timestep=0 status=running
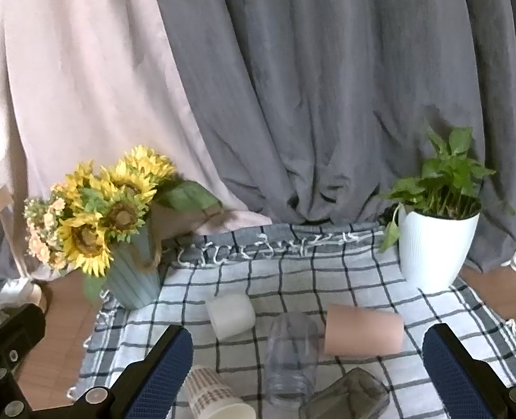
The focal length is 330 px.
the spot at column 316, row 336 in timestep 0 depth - 45.5 centimetres
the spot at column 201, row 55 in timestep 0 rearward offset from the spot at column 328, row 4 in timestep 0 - 7.6 centimetres
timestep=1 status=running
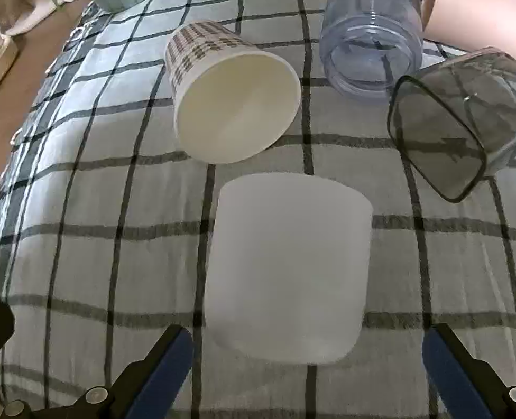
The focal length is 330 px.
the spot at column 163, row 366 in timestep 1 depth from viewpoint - 8.8 centimetres
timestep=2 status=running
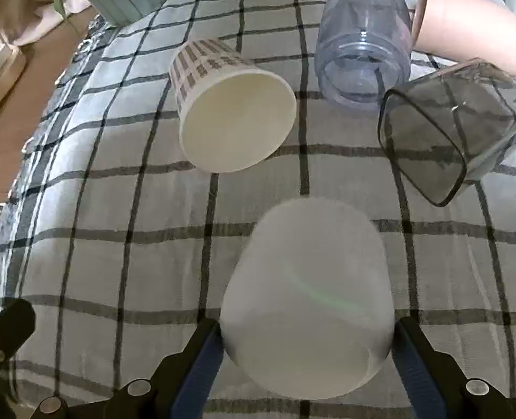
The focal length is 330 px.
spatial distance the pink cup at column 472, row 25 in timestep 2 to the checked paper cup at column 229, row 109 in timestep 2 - 19.9 centimetres
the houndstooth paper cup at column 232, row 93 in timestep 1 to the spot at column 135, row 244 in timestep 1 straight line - 10.6 centimetres
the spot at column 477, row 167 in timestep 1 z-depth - 12.4 centimetres
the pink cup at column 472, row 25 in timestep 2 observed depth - 18.3 centimetres
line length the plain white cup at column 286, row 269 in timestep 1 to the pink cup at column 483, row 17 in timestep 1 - 23.5 centimetres
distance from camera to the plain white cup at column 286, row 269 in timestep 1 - 10.5 centimetres
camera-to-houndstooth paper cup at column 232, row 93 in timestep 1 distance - 16.0 centimetres
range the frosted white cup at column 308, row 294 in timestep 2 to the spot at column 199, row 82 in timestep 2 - 13.1 centimetres
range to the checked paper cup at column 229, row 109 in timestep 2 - 17.7 centimetres
